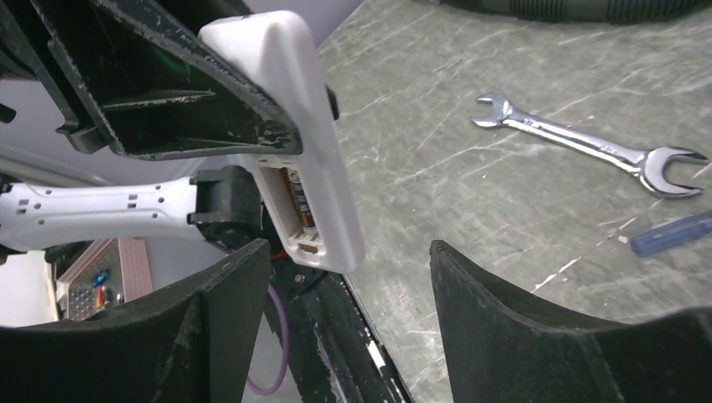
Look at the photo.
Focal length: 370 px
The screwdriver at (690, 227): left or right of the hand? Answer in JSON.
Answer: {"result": "right"}
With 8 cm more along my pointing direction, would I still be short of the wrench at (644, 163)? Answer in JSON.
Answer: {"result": true}
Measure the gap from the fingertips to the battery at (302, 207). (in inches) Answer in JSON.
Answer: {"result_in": 1.5}
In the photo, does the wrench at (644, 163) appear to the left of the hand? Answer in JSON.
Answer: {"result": false}
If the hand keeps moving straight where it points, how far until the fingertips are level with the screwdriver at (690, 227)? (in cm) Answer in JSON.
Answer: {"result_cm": 9.2}
